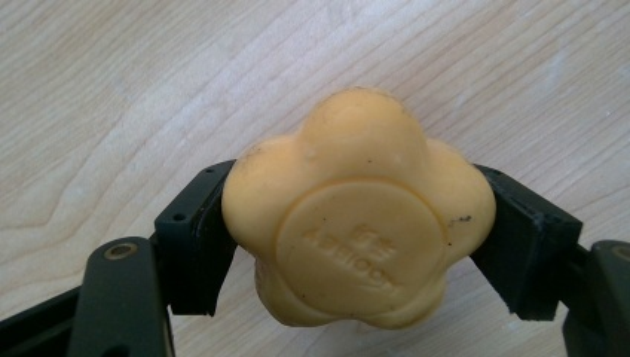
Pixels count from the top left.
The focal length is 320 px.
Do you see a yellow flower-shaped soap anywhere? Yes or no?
Yes
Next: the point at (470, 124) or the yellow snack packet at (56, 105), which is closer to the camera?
I can't tell, because I don't see any yellow snack packet.
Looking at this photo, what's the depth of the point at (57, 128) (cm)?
13.0 cm
